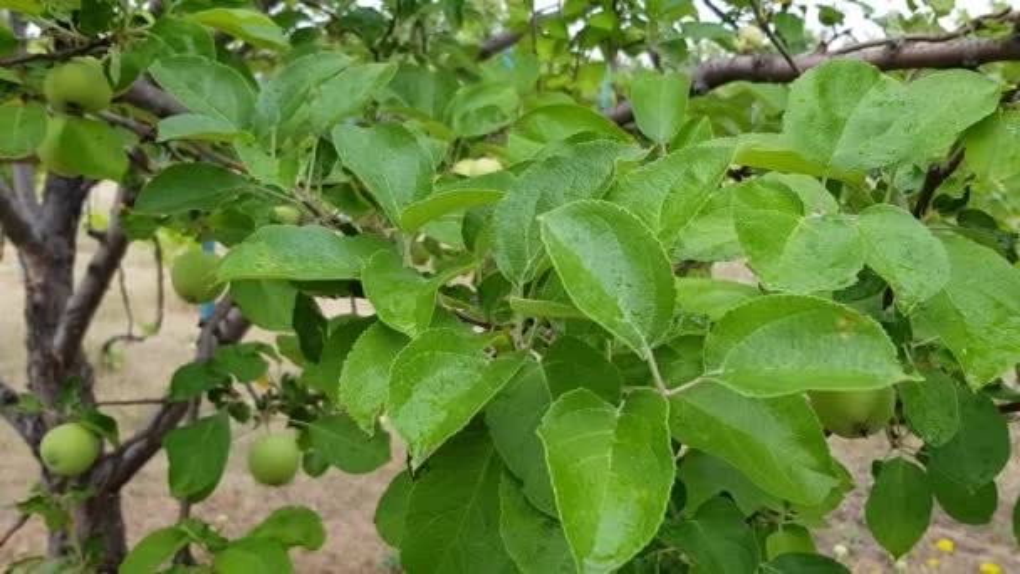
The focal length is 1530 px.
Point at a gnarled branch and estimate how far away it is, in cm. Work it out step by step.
Pixel: (168, 412)
Endpoints: (104, 490), (237, 309)
Apparent size = √((237 − 104)² + (490 − 309)²) = 225 px
Physical size ≈ 23.0 cm
Depth = focal length × physical size ÷ apparent size = 1530 × 23.0 ÷ 225 = 156.4 cm
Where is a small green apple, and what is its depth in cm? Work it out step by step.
Pixel: (854, 410)
Endpoints: (816, 410), (895, 408)
Apparent size = √((895 − 816)² + (410 − 408)²) = 79 px
Physical size ≈ 4.5 cm
Depth = focal length × physical size ÷ apparent size = 1530 × 4.5 ÷ 79 = 87.2 cm
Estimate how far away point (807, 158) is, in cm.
73.4
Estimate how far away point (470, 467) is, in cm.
75.6
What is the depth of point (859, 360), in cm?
63.1
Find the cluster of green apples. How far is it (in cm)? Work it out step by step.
Pixel: (71, 99)
Endpoints: (49, 170), (88, 57)
Apparent size = √((88 − 49)² + (170 − 57)²) = 120 px
Physical size ≈ 8.0 cm
Depth = focal length × physical size ÷ apparent size = 1530 × 8.0 ÷ 120 = 102.0 cm
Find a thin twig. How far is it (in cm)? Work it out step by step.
Pixel: (935, 37)
Endpoints: (831, 54), (1019, 15)
Apparent size = √((1019 − 831)² + (54 − 15)²) = 192 px
Physical size ≈ 14.0 cm
Depth = focal length × physical size ÷ apparent size = 1530 × 14.0 ÷ 192 = 111.6 cm
